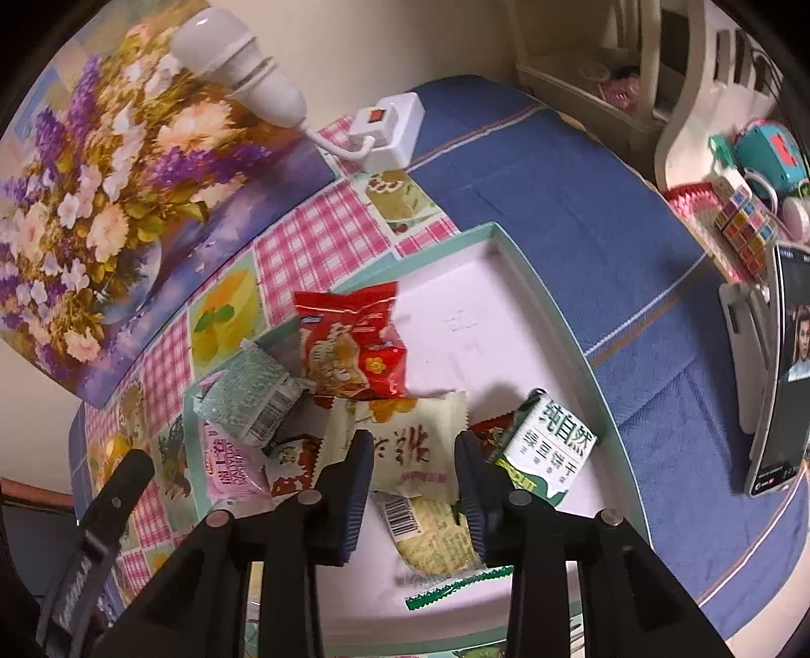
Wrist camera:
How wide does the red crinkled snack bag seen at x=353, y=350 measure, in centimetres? About 5.4 cm.
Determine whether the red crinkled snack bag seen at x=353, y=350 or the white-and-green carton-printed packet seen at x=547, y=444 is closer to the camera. It's the white-and-green carton-printed packet.
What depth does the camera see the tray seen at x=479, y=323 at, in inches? I'd estimate 7.5 in.
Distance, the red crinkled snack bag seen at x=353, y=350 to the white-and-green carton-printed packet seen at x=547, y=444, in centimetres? Approximately 10.7 cm.
